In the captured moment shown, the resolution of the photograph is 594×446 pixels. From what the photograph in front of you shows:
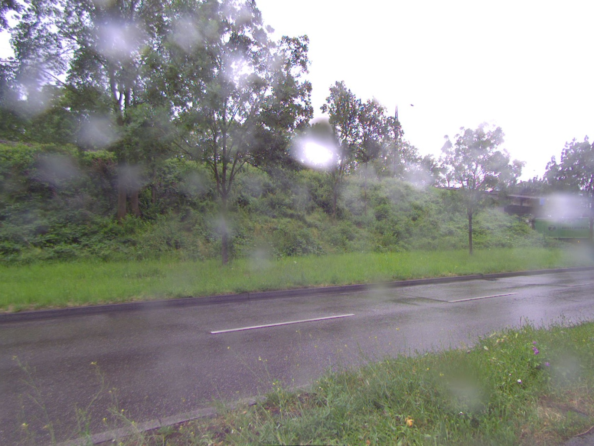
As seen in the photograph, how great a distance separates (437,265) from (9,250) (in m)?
16.1

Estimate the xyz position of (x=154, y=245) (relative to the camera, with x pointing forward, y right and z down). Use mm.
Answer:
(15752, -6073, 946)

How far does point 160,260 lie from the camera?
13.8 meters

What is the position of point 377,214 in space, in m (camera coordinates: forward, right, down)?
(25.80, 5.71, -0.59)

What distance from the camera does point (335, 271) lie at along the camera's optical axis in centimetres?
1263

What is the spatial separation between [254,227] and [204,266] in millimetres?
7118

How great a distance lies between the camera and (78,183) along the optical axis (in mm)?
18117

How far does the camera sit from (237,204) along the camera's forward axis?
21.5 metres

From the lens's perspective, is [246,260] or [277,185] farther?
[246,260]

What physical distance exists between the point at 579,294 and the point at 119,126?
13.9 meters

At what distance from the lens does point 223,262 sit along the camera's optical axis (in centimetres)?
1340

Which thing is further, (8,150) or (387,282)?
(8,150)

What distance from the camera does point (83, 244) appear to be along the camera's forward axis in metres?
14.6

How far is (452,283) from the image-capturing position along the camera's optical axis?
47.1ft

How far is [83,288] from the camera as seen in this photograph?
27.9 feet

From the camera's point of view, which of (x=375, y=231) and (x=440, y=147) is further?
(x=375, y=231)

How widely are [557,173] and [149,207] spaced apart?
30.0 meters

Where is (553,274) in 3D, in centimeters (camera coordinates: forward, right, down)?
(1773, 1261, 241)

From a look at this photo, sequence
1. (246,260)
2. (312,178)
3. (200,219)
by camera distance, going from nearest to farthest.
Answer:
(246,260), (200,219), (312,178)

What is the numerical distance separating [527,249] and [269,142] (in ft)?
68.2

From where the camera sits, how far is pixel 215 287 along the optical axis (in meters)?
9.49

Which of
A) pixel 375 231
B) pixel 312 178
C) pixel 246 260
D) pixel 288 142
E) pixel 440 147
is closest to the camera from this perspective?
pixel 288 142

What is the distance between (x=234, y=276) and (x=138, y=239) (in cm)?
657
